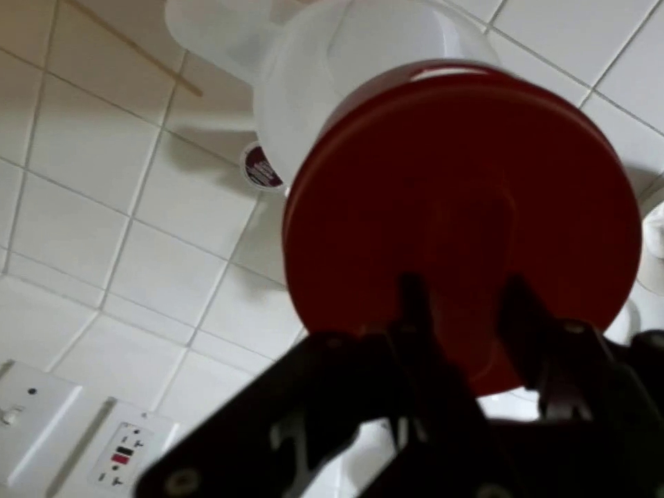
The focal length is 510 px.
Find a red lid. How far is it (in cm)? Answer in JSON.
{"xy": [460, 185], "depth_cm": 14.7}
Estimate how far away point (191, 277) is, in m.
0.58
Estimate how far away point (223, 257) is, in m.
0.57
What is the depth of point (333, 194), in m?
0.15
